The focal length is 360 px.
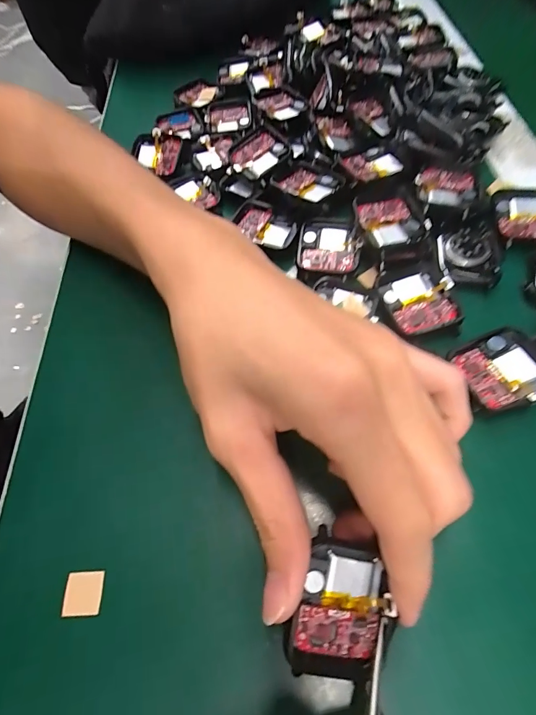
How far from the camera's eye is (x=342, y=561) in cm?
13.4

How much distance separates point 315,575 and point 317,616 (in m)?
0.01

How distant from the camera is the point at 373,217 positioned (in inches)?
8.49

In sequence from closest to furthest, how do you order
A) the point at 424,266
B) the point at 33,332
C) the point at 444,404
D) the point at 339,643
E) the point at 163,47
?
the point at 339,643
the point at 444,404
the point at 424,266
the point at 163,47
the point at 33,332

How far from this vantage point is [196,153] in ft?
0.91

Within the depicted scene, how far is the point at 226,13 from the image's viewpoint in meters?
0.31

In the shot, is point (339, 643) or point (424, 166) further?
point (424, 166)

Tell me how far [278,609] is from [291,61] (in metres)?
0.36

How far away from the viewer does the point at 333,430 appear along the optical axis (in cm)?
10.7

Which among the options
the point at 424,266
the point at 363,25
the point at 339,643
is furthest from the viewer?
the point at 363,25

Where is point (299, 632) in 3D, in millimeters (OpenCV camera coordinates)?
(11, 97, 128)

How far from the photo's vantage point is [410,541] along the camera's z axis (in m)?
0.11

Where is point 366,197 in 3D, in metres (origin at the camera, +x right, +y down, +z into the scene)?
(0.060, -0.097, 0.220)

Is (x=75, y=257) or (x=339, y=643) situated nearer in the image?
(x=339, y=643)

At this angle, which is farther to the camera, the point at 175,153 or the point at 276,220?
the point at 175,153

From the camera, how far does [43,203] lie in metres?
0.23

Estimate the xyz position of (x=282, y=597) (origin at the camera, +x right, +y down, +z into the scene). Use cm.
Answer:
(0.5, 8.0, 12.1)

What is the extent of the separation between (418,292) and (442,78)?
219 millimetres

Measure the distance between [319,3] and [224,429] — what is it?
1.518 ft

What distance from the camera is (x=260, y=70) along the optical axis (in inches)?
11.83

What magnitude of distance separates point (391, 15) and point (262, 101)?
197mm

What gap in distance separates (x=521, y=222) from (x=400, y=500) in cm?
19.9

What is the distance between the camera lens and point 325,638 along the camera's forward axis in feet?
0.42
